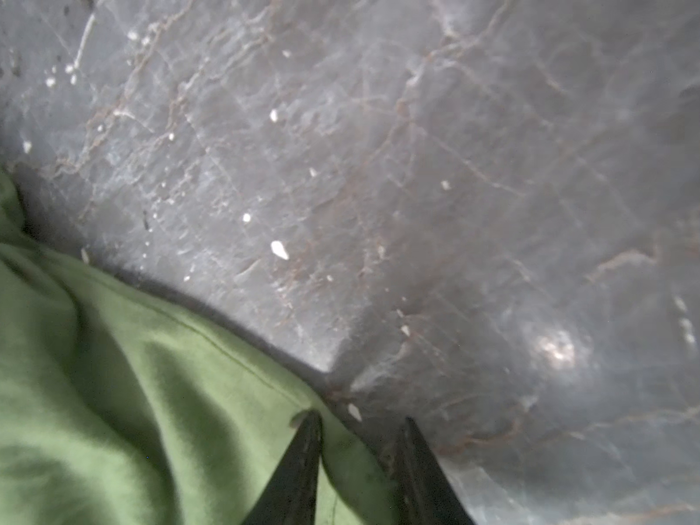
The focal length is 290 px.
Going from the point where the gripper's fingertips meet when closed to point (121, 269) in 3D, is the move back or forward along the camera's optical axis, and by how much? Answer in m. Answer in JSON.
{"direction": "forward", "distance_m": 0.022}

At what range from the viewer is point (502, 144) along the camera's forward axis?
7.5 centimetres

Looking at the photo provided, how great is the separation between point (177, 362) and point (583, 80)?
143mm

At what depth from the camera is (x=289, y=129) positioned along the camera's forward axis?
3.53 inches

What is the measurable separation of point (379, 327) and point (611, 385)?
65 mm

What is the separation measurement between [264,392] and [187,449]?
0.109 ft

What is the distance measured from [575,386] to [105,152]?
0.554 ft

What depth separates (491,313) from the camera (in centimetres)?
8.3

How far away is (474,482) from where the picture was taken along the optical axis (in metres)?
0.09

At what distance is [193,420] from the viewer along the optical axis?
0.10 m

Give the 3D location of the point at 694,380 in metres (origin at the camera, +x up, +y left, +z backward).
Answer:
(-0.028, -0.088, -0.072)

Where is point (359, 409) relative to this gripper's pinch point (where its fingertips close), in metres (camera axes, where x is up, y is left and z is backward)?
(0.004, -0.001, -0.005)

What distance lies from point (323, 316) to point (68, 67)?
122 mm

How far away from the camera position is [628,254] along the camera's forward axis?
7.2cm

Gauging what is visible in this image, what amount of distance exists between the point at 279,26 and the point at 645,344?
12.9 centimetres

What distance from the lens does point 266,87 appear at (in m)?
0.09

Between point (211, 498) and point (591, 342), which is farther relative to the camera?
point (211, 498)

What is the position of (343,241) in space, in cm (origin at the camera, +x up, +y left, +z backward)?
(0.6, 0.2, -9.1)

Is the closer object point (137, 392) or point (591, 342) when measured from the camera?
point (591, 342)

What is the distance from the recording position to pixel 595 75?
6.8 cm

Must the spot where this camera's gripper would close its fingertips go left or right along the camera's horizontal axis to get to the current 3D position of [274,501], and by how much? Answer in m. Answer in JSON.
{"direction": "left", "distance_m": 0.018}

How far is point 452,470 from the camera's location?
3.70 inches

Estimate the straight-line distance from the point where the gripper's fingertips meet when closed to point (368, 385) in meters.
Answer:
0.01

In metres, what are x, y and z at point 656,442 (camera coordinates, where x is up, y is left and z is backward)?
(-0.045, -0.083, -0.077)
